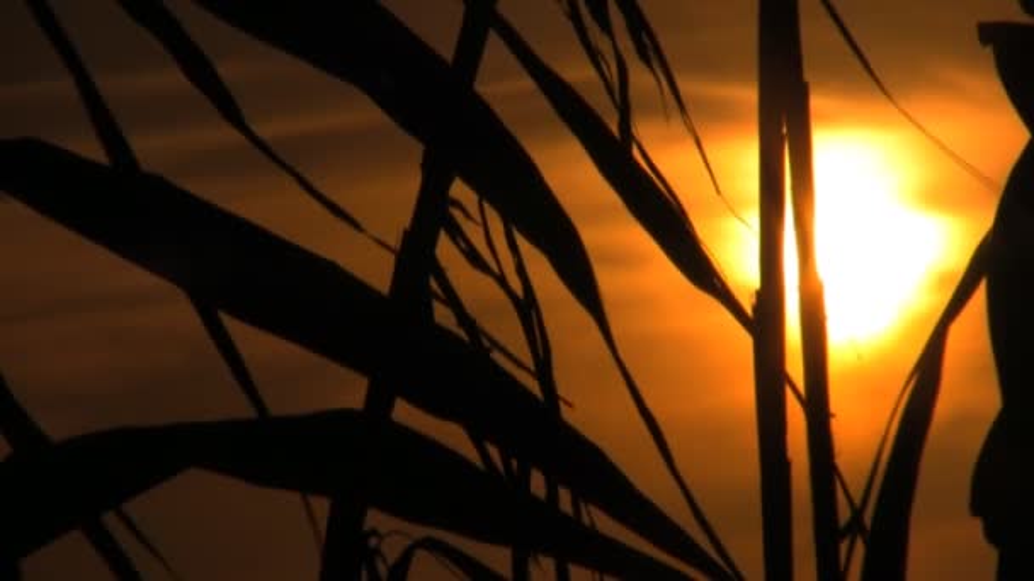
From the camera, how far is the bamboo leaf near (626, 177)?
A: 1.6 m
B: 3.0 m
A: 1.6 m
